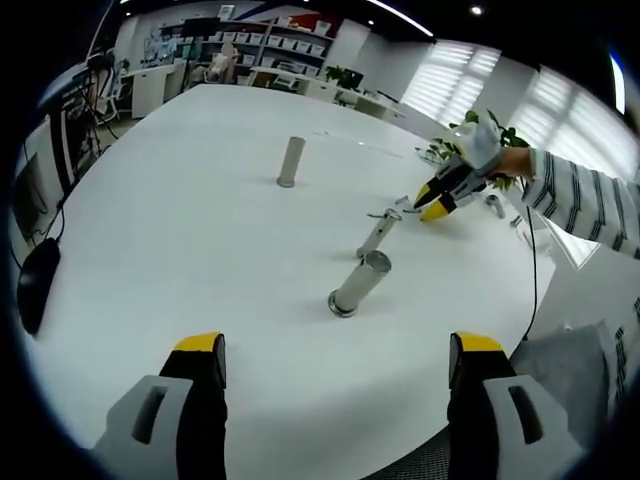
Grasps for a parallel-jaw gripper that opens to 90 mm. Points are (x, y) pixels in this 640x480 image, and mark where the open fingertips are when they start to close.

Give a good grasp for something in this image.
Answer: [[338, 267], [379, 302]]

